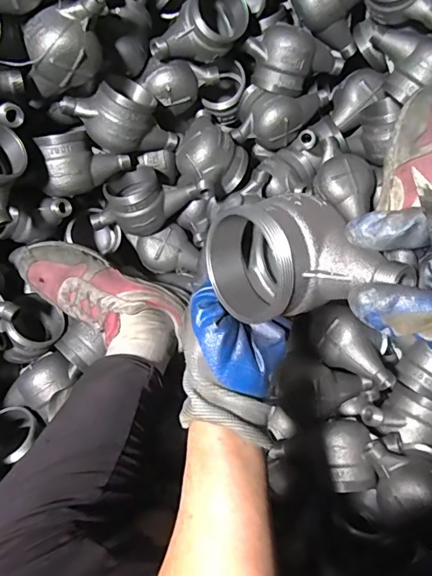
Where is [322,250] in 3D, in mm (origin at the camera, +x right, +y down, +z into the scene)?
(66, -24, 281)

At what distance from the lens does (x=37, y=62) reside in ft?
1.65

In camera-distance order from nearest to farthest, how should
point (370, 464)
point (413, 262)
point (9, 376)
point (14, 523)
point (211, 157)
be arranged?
point (413, 262)
point (14, 523)
point (370, 464)
point (211, 157)
point (9, 376)

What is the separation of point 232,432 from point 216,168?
1.298 feet

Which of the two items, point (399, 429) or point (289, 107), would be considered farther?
point (289, 107)

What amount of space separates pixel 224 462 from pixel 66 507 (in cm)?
11.9

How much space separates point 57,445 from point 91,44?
42.7cm

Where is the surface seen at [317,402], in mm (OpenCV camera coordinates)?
(127, 144, 565)

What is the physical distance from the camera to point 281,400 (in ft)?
1.92

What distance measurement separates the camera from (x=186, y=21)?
0.58 metres

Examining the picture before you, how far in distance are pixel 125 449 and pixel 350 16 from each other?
63.6 cm

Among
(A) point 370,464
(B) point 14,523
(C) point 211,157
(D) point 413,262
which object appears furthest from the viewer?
(C) point 211,157

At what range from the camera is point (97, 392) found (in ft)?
1.43

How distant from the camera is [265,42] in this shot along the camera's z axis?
62.2 centimetres

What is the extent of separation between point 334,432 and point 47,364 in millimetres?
394

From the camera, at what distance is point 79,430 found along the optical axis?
1.283ft

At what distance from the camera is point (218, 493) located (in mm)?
302

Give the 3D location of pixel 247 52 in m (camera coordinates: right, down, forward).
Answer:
(0.045, -0.328, 0.628)

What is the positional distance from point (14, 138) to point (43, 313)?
9.93 inches

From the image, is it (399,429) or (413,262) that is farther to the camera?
(399,429)

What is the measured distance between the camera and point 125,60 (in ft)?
1.92

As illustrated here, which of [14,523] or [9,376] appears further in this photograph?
[9,376]

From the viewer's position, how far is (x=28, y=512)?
0.31 m
